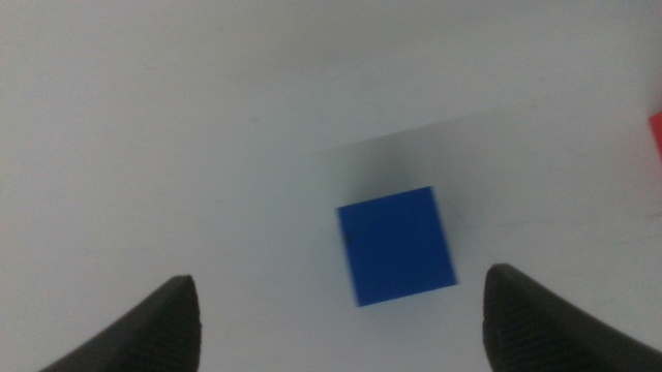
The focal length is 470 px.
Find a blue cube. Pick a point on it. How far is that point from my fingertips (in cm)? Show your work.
Where the fingertips would meet: pixel (346, 308), depth ≈ 11.9 cm
Blue cube: pixel (400, 267), depth ≈ 22.6 cm
Forward = object depth - fingertip depth = 22.6 - 11.9 = 10.7 cm
Right of the fingertips ≈ 3.0 cm
Down from the fingertips ≈ 0.8 cm
Total distance = √(forward² + right² + down²) = √(10.7² + 3.0² + 0.8²) = 11.1 cm
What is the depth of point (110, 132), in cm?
30.3
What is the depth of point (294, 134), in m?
0.298
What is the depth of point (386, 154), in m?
0.293
